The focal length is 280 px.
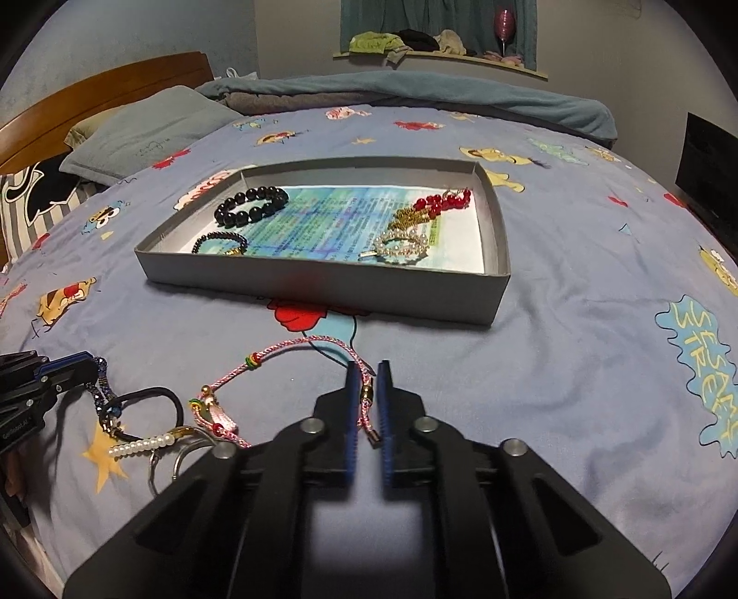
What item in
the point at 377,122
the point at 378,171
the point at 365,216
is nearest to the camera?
the point at 365,216

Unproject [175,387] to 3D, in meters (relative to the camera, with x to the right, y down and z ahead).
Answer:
(-0.108, 0.048, 0.129)

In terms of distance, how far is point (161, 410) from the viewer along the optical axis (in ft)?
0.39

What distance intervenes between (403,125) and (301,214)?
499 mm

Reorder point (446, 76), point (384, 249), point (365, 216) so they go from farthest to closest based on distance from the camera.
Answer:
point (446, 76)
point (365, 216)
point (384, 249)

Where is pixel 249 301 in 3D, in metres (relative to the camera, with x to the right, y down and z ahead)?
(-0.077, -0.001, 0.177)

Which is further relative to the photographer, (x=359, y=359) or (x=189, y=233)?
(x=189, y=233)

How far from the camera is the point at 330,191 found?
297 mm

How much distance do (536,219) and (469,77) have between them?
1.01 m

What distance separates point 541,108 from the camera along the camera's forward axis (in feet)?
2.31

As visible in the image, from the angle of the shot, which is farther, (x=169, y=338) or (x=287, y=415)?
(x=169, y=338)

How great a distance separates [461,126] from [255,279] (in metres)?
0.68

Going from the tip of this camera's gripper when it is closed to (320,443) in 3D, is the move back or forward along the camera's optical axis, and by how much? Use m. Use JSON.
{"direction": "back", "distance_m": 0.054}

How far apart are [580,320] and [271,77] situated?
2640 mm

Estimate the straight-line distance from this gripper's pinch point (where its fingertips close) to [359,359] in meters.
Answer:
0.01

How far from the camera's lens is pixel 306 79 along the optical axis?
0.90 metres

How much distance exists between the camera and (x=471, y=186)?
26.4 centimetres

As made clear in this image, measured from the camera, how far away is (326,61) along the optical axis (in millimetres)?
1598

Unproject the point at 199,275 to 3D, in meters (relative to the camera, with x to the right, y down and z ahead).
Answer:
(-0.121, -0.019, 0.180)

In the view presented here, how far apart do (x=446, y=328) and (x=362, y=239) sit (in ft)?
0.36

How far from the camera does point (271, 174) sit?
31.6 centimetres

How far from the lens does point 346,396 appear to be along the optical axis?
100 mm

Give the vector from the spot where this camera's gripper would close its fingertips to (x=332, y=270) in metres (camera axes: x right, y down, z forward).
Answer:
(-0.018, -0.053, 0.016)

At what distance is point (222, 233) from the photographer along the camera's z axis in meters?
0.25

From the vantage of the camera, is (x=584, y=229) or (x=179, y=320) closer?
(x=179, y=320)

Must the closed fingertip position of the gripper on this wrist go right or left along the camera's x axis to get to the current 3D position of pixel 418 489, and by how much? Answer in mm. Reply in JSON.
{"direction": "right", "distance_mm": 18}
